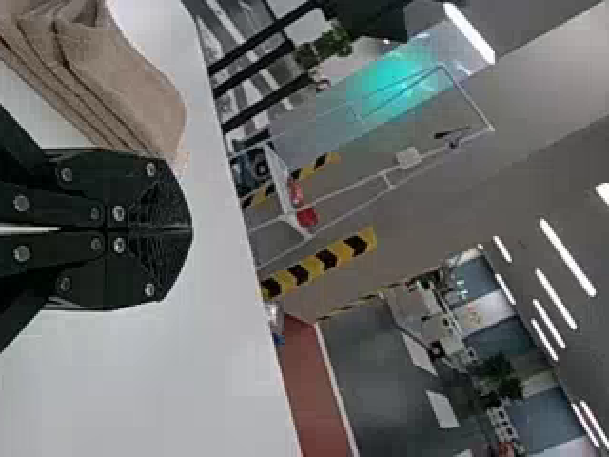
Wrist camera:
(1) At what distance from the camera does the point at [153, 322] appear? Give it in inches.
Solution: 15.7 in
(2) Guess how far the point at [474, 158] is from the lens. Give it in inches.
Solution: 84.9 in
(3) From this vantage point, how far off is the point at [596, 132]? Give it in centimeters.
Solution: 201.6 cm
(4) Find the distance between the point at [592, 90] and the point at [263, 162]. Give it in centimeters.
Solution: 198.0 cm
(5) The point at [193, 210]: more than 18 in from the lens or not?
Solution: Yes
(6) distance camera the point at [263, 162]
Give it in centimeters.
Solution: 289.3 cm
